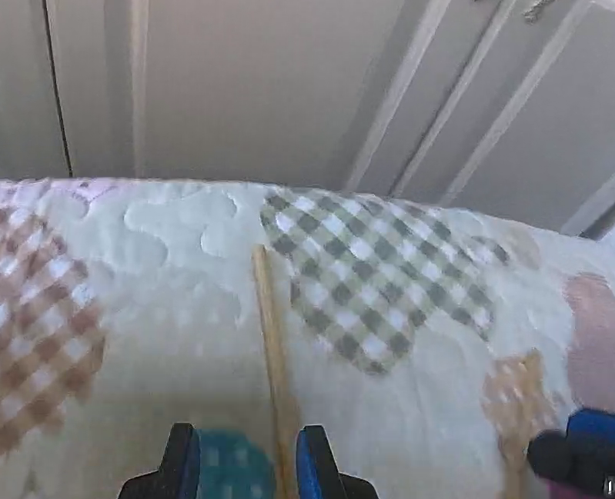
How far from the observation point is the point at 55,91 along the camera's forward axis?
0.458 meters

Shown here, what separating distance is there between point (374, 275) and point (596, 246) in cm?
18.6

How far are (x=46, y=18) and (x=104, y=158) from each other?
0.217 m

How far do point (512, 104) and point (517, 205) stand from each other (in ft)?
0.798

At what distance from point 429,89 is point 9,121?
495mm

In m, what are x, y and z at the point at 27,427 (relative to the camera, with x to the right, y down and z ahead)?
(-0.097, 0.060, 0.136)

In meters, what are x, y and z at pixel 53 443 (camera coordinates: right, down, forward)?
(-0.087, 0.065, 0.136)

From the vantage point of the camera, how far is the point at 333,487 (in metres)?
0.089

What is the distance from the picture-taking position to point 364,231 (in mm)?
222

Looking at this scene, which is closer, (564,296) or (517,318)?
(517,318)

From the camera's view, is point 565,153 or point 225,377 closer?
point 225,377

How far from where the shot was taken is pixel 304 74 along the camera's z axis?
0.501 meters

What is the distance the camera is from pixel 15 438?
13.2 centimetres

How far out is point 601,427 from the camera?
0.559 ft

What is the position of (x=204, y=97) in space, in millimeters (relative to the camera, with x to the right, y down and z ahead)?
(-111, -175, 509)

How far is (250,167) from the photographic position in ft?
2.035

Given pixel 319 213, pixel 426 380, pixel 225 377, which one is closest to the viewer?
pixel 225 377

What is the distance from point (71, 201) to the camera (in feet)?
0.624

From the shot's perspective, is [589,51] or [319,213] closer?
[319,213]

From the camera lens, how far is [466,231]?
241 millimetres

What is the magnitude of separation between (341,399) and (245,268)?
6.6 centimetres

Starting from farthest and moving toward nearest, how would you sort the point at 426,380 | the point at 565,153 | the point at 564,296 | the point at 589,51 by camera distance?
the point at 565,153
the point at 589,51
the point at 564,296
the point at 426,380

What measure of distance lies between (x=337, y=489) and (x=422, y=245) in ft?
0.508
